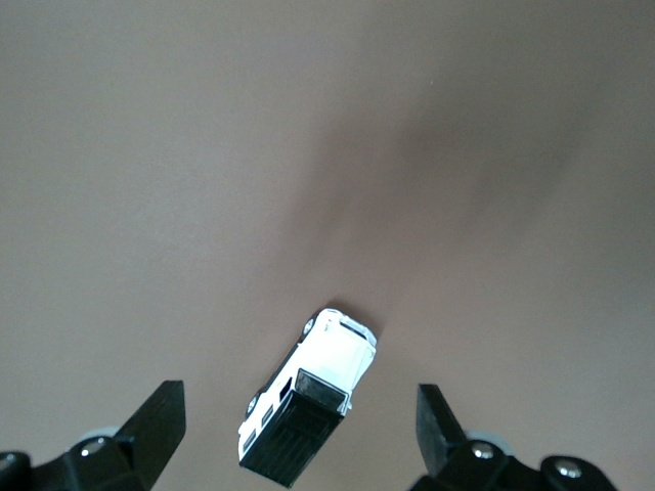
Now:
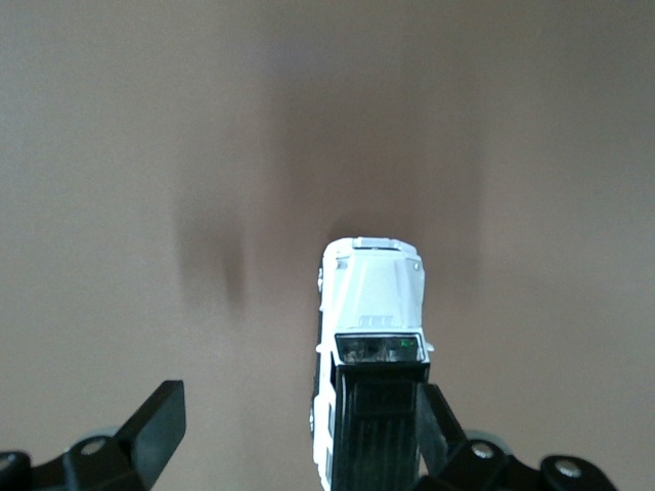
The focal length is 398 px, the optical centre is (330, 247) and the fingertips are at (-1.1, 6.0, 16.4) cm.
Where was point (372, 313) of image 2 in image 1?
[328, 367]
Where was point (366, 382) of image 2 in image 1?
[302, 408]
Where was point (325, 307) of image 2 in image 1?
[302, 347]
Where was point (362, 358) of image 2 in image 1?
[307, 392]
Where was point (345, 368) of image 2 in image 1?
[295, 393]
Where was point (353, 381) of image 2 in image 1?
[295, 403]
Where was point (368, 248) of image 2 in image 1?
[349, 327]
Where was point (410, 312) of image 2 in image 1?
[351, 379]
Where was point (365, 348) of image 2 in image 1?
[312, 386]
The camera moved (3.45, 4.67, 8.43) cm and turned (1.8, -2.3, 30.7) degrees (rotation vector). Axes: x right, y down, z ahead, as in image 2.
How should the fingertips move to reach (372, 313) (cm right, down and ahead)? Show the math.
Match in image 1: (328, 367)
Lens distortion: small
Corrected for the turn = (328, 367) rotated by (-1.8, 2.3, -30.7) degrees = (409, 360)
Shift in y = 360 − 313 = 47 px
Pixels from centre = 360 − 247 = 113 px
Depth = (focal length × move down − pixels from centre × move ahead) ÷ shift = (398 × 4.67 − 113 × 8.43) ÷ 47 = (1858.66 − 952.59) ÷ 47 = 906.07 ÷ 47 = 19.3 cm
Right of the camera = (x − centre x) × depth ÷ focal length = (372 − 330) × 19.3 ÷ 398 = 2.0 cm
Down from the camera = (y − centre y) × depth ÷ focal length = (313 − 247) × 19.3 ÷ 398 = 3.2 cm
From the fingertips = (right, down, depth) − fingertips = (2.0, 3.2, 19.3) − (-1.1, 6.0, 16.4) = (3.1, -2.8, 2.9) cm
Between the fingers? no
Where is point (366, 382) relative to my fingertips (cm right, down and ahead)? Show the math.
Match in image 1: (302, 408)
Lens distortion: small
Corrected for the turn = (302, 408) rotated by (-1.8, 2.3, -30.7) degrees = (408, 410)
Shift in x = 408 − 366 = 42 px
Pixels from centre = 408 − 330 = 78 px
Depth = (focal length × move right − pixels from centre × move ahead) ÷ shift = (398 × 3.45 − 78 × 8.43) ÷ 42 = (1373.1 − 657.54) ÷ 42 = 715.56 ÷ 42 = 17.0 cm
Right of the camera = (x − centre x) × depth ÷ focal length = (366 − 330) × 17.0 ÷ 398 = 1.5 cm
Down from the camera = (y − centre y) × depth ÷ focal length = (382 − 247) × 17.0 ÷ 398 = 5.8 cm
From the fingertips = (right, down, depth) − fingertips = (1.5, 5.8, 17.0) − (-1.1, 6.0, 16.4) = (2.6, -0.2, 0.6) cm
Between the fingers? maybe
